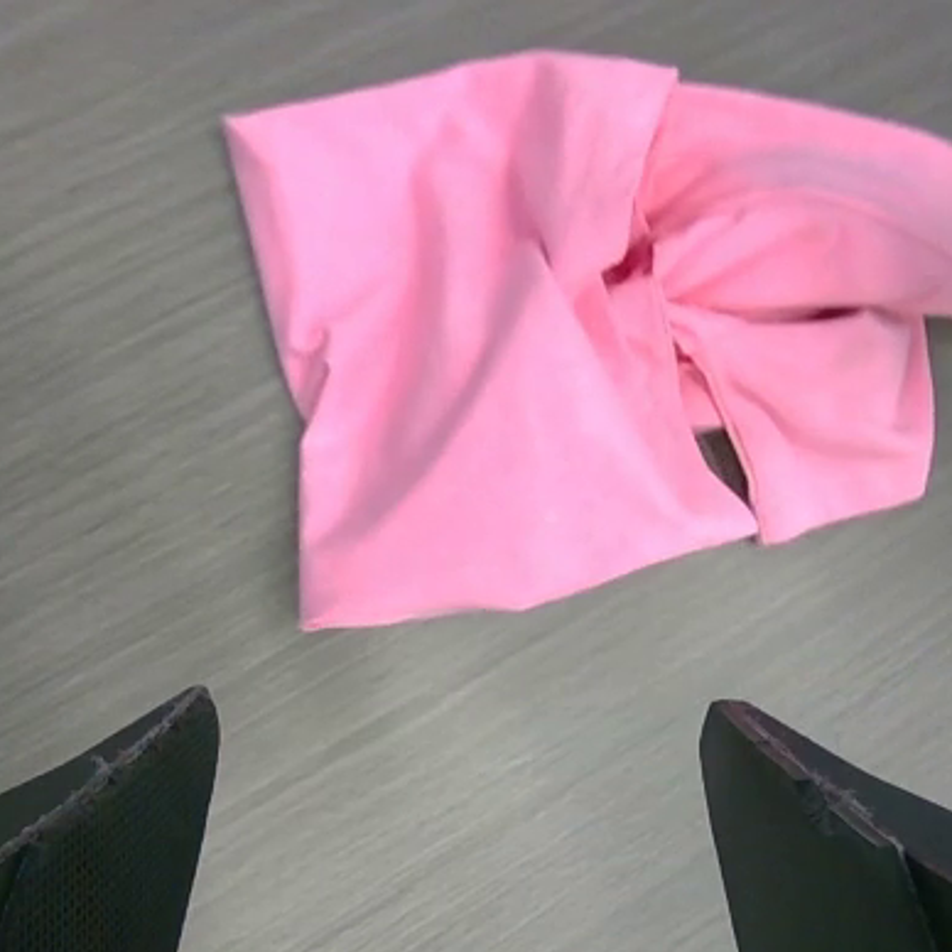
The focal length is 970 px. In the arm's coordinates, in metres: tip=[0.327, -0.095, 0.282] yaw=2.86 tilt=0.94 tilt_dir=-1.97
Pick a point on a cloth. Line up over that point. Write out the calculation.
Cloth: at (543, 268)
Going straight down, the gripper lands at: (376, 668)
Offset right in the image ≈ 0.063 m
Offset up in the image ≈ 0.158 m
Image right, in the arm's axes = (cos(yaw), sin(yaw)) = (cos(2.86), sin(2.86)) = (-0.961, 0.278)
Image up, in the arm's axes = (-sin(yaw), cos(yaw)) = (-0.278, -0.961)
Move = offset right × image right + offset up × image up = 0.063 × (-0.961, 0.278) + 0.158 × (-0.278, -0.961) = (-0.104, -0.134) m
New position = tip + move = (0.327, -0.095) + (-0.104, -0.134) = (0.223, -0.229) m
Distance to move = √((-0.104)² + (-0.134)²) = 0.170 m
Lined up already (within 0.02 m)? 0.170 ≥ 0.02, so no
